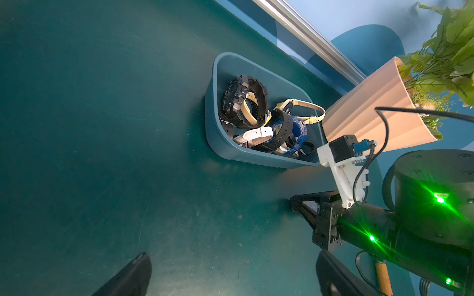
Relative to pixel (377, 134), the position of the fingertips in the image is lower.
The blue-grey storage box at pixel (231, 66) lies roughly 26cm from the fingertips.
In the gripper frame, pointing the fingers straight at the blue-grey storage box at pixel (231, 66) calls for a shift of 1cm left and 9cm up.
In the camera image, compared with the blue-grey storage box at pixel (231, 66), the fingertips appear lower.
